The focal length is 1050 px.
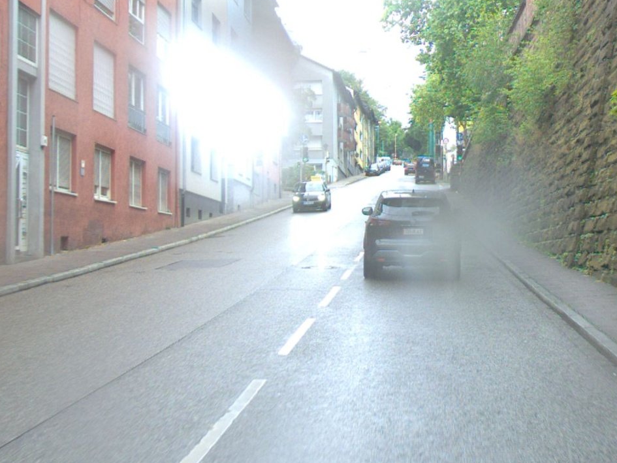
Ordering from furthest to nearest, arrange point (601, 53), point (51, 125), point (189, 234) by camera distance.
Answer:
point (189, 234)
point (51, 125)
point (601, 53)

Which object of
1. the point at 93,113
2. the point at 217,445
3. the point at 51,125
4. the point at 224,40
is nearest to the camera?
the point at 217,445

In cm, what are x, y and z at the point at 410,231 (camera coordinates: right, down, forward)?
(180, 0, 1854)

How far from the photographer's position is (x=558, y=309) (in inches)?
573

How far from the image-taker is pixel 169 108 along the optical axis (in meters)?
39.0

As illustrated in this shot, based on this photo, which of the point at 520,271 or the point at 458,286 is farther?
the point at 520,271

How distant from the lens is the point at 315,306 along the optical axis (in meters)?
15.4

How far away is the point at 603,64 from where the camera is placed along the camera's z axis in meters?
20.9

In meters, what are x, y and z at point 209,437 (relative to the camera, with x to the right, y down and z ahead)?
(-0.65, 1.30, 7.19)

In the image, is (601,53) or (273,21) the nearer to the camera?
(601,53)

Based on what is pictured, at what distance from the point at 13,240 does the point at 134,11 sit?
12.6 meters

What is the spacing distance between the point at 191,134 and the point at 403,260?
78.1 ft

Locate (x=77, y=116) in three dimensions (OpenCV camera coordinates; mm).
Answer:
(-5985, -2868, 28215)

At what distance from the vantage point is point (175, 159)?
129 feet

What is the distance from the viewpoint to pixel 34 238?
83.4 ft

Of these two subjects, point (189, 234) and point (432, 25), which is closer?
point (189, 234)

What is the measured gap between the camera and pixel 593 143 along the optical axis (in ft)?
66.4

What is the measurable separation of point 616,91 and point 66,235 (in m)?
14.6

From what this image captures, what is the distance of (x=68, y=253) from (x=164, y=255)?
2520mm

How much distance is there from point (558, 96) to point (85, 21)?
12740 mm

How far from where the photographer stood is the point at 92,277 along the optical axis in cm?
2227

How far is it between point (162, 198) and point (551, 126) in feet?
49.8

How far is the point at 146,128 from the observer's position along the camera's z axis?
1393 inches
